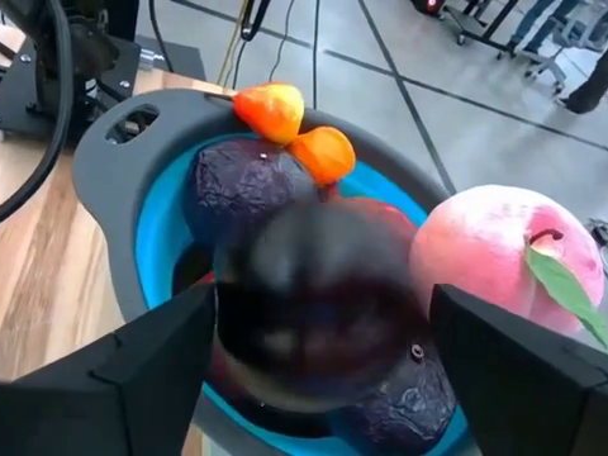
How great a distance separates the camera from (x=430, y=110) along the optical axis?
2673mm

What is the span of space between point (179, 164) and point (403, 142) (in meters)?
2.245

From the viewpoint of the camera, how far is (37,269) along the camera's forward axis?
335mm

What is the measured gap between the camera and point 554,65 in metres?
4.012

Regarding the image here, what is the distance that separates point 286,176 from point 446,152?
2.405 metres

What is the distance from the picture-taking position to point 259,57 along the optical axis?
2222mm

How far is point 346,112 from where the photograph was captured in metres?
2.243

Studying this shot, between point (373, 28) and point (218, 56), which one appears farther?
point (373, 28)

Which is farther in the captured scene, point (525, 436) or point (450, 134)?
point (450, 134)

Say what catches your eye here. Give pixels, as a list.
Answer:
- dark purple fruit (316,310)

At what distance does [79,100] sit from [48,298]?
0.211 m

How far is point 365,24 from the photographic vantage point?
3.190 metres

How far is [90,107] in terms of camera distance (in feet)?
1.392

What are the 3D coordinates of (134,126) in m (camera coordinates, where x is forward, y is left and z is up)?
(0.180, 0.075, 0.045)

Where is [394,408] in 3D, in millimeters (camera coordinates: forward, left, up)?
(142, -31, -62)

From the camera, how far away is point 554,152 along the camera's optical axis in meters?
3.071

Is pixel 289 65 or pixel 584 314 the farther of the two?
pixel 289 65

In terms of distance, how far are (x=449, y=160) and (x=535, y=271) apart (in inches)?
93.70
